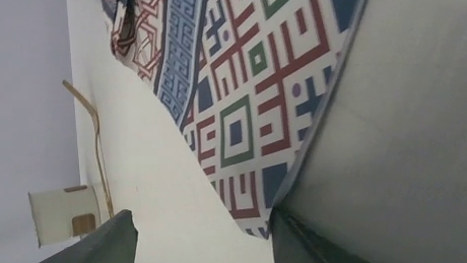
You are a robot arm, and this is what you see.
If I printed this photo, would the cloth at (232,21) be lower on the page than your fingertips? No
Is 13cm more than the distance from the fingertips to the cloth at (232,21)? Yes
